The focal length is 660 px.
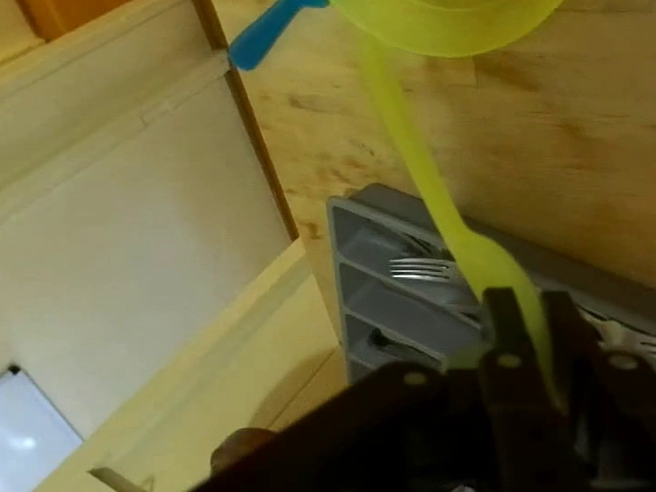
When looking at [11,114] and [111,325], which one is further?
[111,325]

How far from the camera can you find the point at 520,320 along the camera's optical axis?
14.3cm

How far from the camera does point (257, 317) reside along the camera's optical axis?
41.27 inches

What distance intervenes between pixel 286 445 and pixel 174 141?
80.25 inches

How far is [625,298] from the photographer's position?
0.382 meters

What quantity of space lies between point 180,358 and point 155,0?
50.93 inches

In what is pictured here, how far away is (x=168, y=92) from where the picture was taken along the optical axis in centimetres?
201.3

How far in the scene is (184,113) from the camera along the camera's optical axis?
2.070m

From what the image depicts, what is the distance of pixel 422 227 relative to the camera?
0.436 metres

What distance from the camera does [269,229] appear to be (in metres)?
2.399

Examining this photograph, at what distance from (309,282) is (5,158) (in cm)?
100.7

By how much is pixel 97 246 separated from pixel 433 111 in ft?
5.465

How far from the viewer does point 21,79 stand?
67.16 inches

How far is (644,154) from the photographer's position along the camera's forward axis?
34.4 centimetres

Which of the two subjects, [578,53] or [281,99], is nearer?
[578,53]

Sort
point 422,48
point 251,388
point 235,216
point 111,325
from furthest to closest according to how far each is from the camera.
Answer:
point 235,216 > point 111,325 > point 251,388 > point 422,48

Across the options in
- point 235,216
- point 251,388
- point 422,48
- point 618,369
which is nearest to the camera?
point 618,369

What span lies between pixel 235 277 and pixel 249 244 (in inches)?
4.97

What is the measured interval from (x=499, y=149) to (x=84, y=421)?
72.90 inches

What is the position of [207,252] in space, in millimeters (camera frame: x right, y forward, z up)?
(-384, 2210, -22)

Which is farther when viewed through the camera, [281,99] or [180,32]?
[180,32]

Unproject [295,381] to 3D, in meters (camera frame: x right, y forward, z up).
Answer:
(-0.044, 0.934, -0.190)

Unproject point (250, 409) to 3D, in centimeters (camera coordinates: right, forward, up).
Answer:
(-10.4, 91.8, -22.4)
